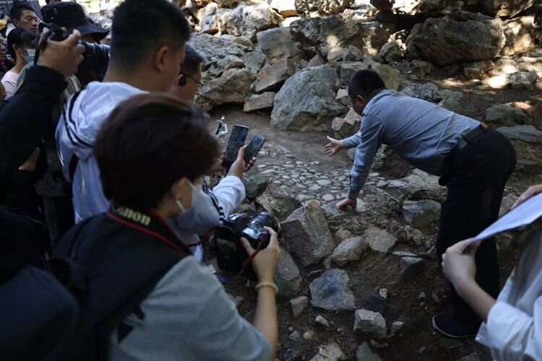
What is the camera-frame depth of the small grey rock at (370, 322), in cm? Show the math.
Edge pixels: (353, 328), (387, 328)
Real size across the view ≈ 22.8 cm
Size in pixels = 387 − 353 = 34 px
Focal length ≈ 430 px
Depth = focal length × real size ÷ size in pixels = 430 × 22.8 ÷ 34 = 288.4 cm
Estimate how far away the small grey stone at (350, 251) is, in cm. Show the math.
Edge pixels: (329, 257), (367, 244)
Real size across the view ≈ 31.0 cm
Size in pixels = √((367 − 329)² + (257 − 244)²) = 40 px
Depth = focal length × real size ÷ size in pixels = 430 × 31.0 ÷ 40 = 333.2 cm
